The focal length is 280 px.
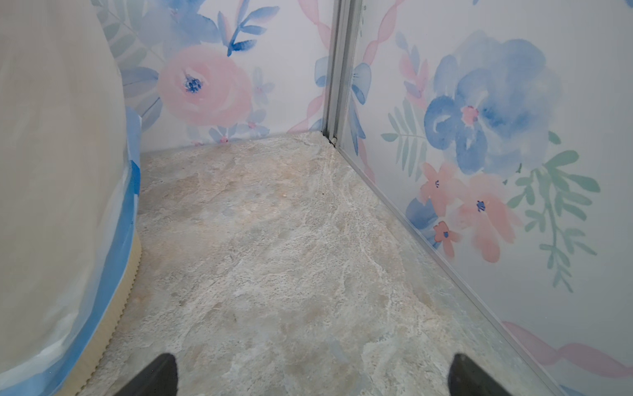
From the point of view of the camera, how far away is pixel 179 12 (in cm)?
40.3

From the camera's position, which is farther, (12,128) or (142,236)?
(142,236)

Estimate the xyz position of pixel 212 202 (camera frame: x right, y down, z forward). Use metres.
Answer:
(-0.145, 0.006, 0.389)

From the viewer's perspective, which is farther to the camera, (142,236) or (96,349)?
(142,236)

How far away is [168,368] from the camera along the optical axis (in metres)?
0.09

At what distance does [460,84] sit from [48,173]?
0.36 meters

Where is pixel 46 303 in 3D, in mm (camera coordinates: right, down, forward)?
(-143, 52, 146)

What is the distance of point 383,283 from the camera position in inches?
12.33

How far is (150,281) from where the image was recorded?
29.0 centimetres

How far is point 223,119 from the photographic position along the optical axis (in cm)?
50.5

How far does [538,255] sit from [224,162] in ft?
1.41

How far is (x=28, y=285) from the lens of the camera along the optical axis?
0.14 meters

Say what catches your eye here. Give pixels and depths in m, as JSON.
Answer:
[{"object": "bag-lined bin", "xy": [23, 154], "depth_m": 0.125}]

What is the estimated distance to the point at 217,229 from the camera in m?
0.35

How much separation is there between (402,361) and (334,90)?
0.44 m

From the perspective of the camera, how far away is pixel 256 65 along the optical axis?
0.48 m

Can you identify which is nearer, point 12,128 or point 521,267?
point 12,128

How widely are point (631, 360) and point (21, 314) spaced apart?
409 mm
